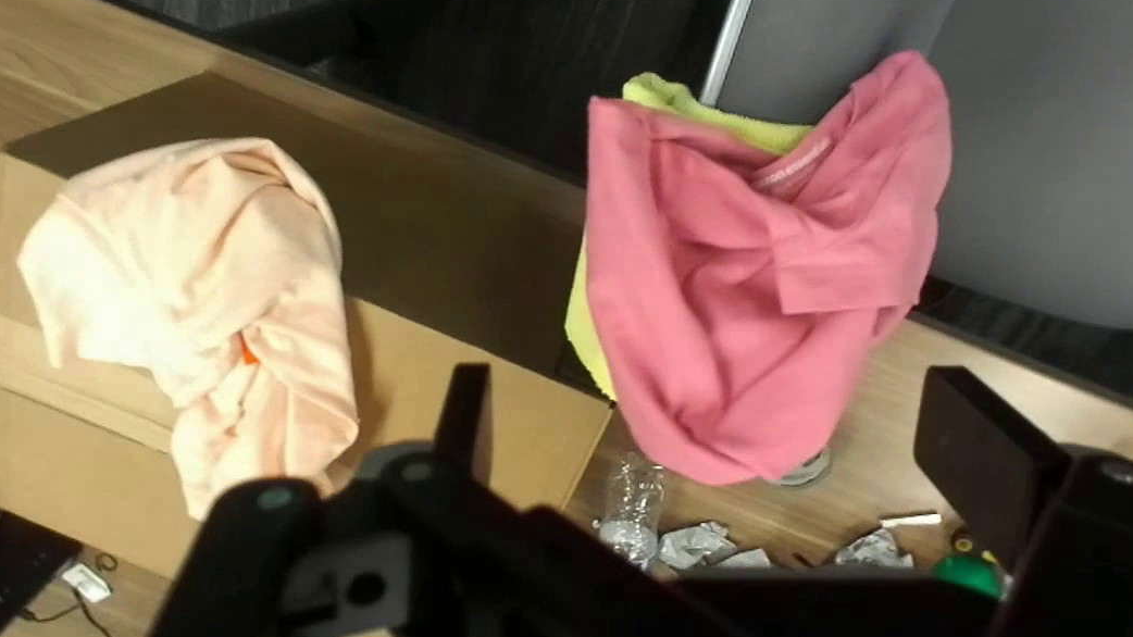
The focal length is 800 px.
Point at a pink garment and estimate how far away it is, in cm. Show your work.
Location: (761, 291)
Edges: (589, 303), (933, 251)
Apparent size = √((933 - 589)² + (303 - 251)²) = 348 px
Actual size ≈ 14.9 cm
Distance from the camera = focal length · actual size / apparent size = 800 · 14.9 / 348 = 34.3 cm
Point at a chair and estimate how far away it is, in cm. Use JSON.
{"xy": [1077, 172], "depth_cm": 82.1}
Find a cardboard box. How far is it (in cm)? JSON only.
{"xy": [408, 350], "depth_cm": 55.4}
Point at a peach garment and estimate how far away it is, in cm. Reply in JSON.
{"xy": [197, 312], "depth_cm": 52.3}
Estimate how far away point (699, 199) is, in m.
0.338
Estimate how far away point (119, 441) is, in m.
0.645
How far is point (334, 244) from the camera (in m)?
0.544
